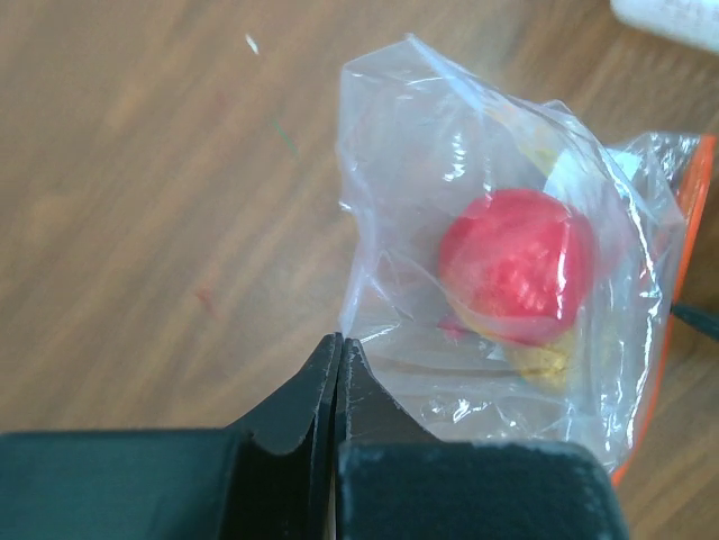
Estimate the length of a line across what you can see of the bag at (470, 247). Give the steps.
Actual span ≈ 20.8 cm
Endpoints: (355, 219), (671, 298)
Span in the image = sqrt((671 - 355)^2 + (298 - 219)^2) = 326 px
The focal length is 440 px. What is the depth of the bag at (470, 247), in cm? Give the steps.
Distance from the camera = focal length * actual span / span in the image = 440 * 20.8 / 326 = 28.1 cm
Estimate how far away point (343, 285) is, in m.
0.298
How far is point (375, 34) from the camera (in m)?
0.283
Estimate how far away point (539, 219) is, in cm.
27.4
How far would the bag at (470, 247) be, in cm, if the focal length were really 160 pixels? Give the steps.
Distance from the camera = focal length * actual span / span in the image = 160 * 20.8 / 326 = 10.2 cm
